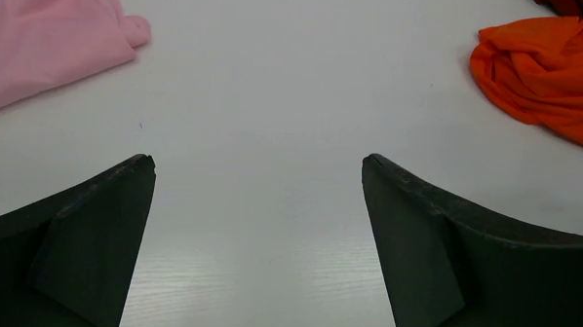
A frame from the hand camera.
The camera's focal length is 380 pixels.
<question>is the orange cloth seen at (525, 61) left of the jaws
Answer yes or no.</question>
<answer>no</answer>
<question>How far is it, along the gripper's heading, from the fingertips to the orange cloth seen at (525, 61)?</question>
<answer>around 10.3 inches</answer>
